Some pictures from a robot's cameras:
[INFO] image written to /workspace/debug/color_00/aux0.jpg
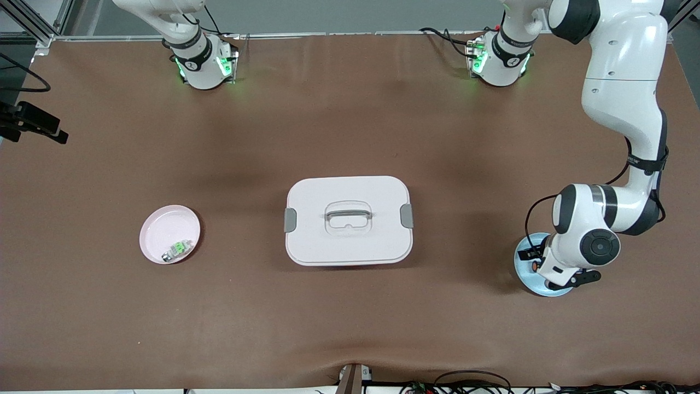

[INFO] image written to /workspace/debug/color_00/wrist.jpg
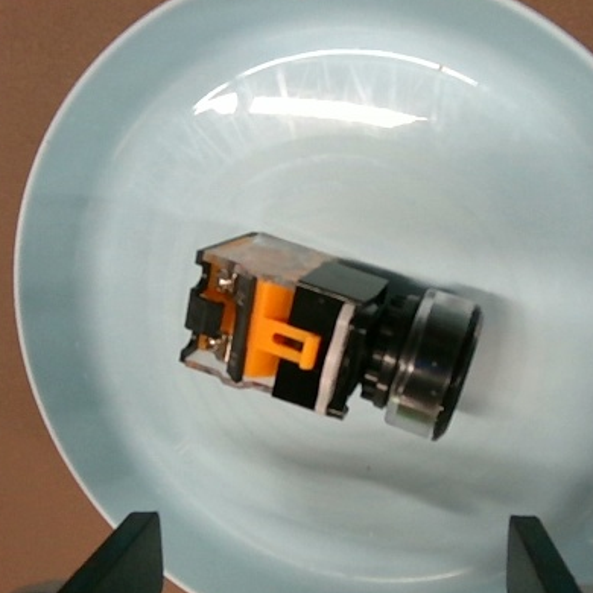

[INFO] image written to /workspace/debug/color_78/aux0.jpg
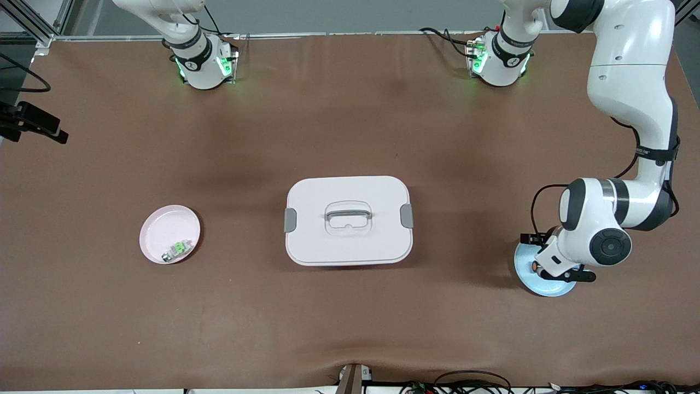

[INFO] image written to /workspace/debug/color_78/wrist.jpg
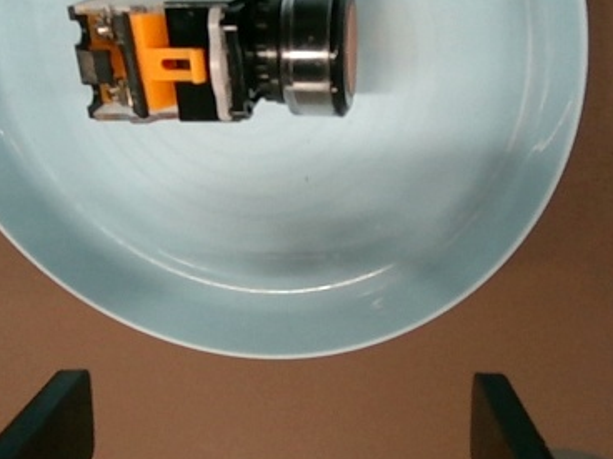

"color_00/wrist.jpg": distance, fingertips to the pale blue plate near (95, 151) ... 12.7 cm
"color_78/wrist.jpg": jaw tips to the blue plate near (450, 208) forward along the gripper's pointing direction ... 3.4 cm
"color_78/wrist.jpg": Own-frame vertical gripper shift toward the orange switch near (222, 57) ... up
